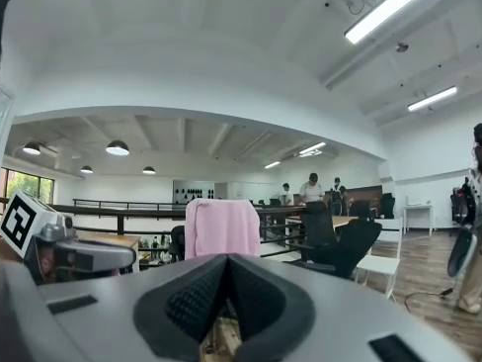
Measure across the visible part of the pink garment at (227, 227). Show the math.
True size ≈ 38.0 cm
Endpoints: (184, 229), (258, 226)
Apparent size = √((258 - 184)² + (229 - 226)²) = 74 px
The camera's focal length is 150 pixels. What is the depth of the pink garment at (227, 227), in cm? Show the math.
Depth = focal length × true size / apparent size = 150 × 38.0 / 74 = 77.0 cm
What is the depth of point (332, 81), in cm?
255.7
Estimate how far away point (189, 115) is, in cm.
181.0
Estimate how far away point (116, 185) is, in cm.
631.2
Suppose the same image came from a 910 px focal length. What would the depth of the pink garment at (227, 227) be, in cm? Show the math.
Depth = focal length × true size / apparent size = 910 × 38.0 / 74 = 467.3 cm
